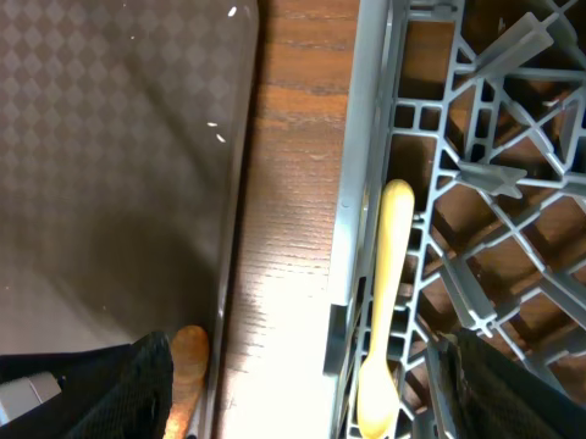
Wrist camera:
| estimated depth of the point at (48, 120) | 285 millimetres |
| estimated depth of the point at (569, 98) | 194 millimetres |
| estimated depth of the point at (310, 222) | 255 millimetres |
| estimated depth of the point at (39, 121) | 287 millimetres |
| estimated depth of the point at (553, 101) | 203 millimetres |
| estimated depth of the point at (59, 305) | 311 millimetres |
